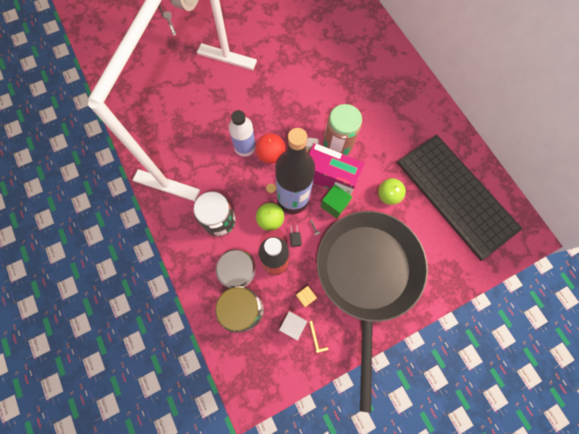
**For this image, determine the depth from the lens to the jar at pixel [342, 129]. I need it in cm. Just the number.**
76.0

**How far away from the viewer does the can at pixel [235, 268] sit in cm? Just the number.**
76.1

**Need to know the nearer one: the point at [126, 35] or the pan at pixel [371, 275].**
point at [126, 35]

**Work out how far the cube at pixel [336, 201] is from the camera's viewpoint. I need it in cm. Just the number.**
79.3

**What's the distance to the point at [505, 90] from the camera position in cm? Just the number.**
77.6

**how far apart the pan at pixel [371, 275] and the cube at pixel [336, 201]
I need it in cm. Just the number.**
18.6

